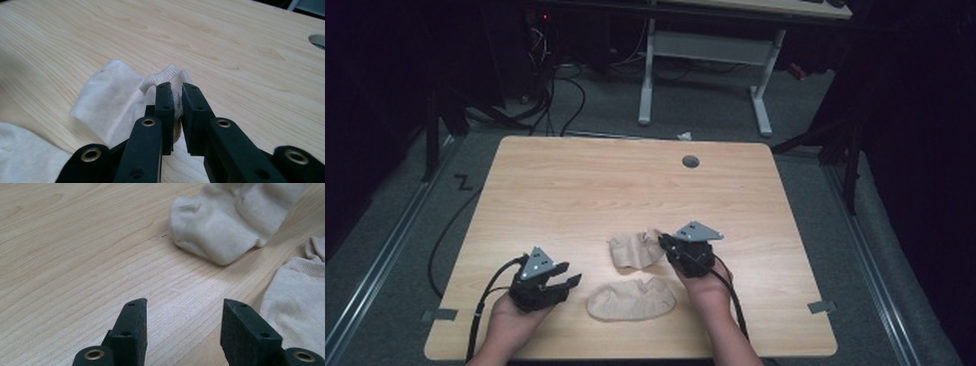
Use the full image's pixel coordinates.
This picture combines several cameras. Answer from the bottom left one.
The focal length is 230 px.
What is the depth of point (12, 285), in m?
0.17
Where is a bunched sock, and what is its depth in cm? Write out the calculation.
Location: (233, 214)
Edges: (169, 221), (282, 221)
Size in pixels = 282 - 169 = 113 px
Real size ~ 9.4 cm
Distance from the camera = focal length * real size / size in pixels = 230 * 9.4 / 113 = 19.1 cm
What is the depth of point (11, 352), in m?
0.14
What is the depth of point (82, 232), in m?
0.21
